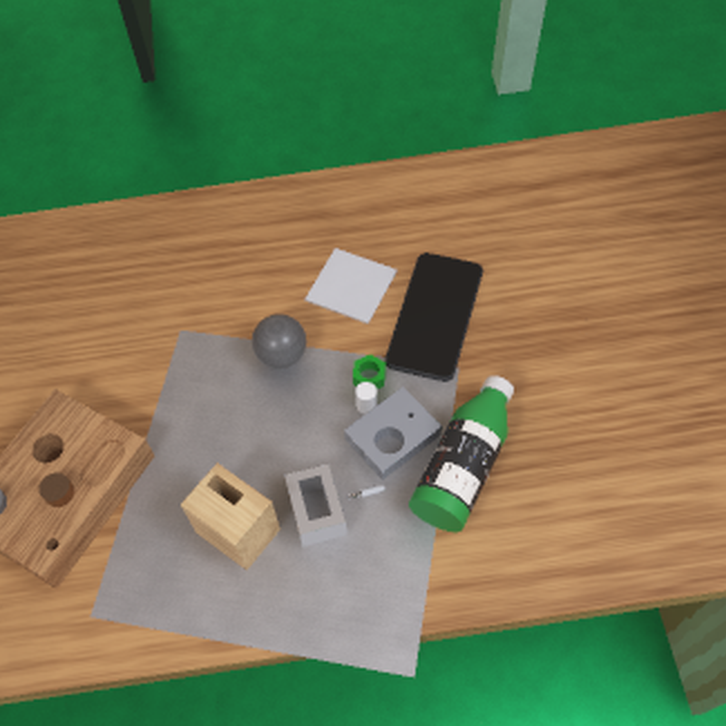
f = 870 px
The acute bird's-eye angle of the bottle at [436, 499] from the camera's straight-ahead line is 28 degrees.
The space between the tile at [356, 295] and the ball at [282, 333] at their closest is 4.9 centimetres.
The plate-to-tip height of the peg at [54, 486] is 1.5 centimetres.
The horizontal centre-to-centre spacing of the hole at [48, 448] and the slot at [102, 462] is 5.9 centimetres.
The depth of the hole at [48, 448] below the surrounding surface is 3.4 centimetres.
